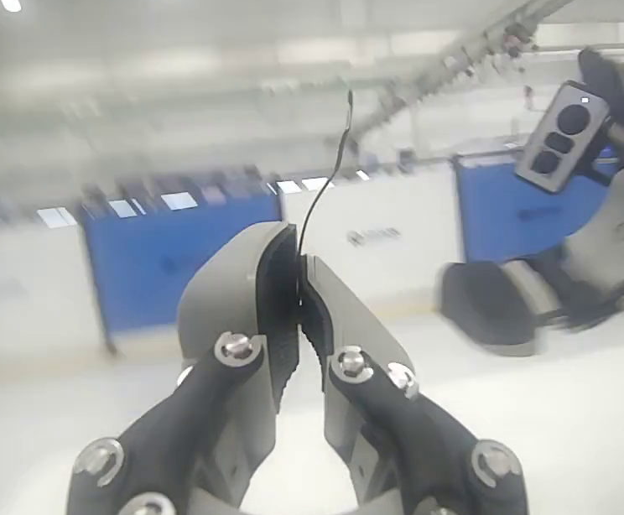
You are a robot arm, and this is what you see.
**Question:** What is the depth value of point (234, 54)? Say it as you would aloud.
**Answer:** Sixteen feet.

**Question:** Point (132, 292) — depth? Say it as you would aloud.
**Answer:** Ten feet.

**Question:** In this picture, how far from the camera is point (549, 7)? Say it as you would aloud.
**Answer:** Fourteen feet.

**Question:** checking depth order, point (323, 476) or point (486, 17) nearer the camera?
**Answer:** Point (323, 476).

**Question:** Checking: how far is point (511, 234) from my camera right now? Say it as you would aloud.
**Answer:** Eleven feet.

